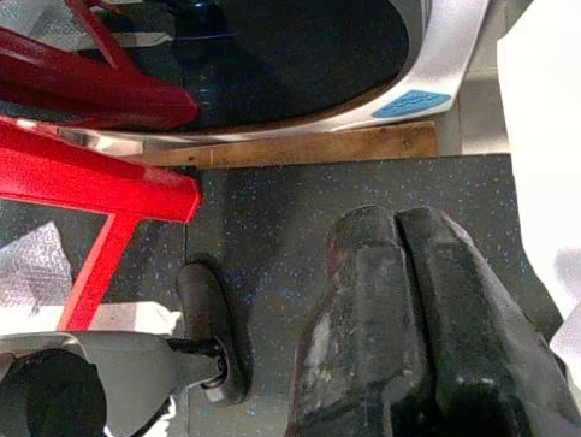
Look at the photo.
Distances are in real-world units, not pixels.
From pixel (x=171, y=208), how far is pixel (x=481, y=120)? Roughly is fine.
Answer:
20in
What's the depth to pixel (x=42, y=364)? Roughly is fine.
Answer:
13in
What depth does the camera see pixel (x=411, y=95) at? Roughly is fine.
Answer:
23in
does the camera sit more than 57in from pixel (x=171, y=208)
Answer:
No
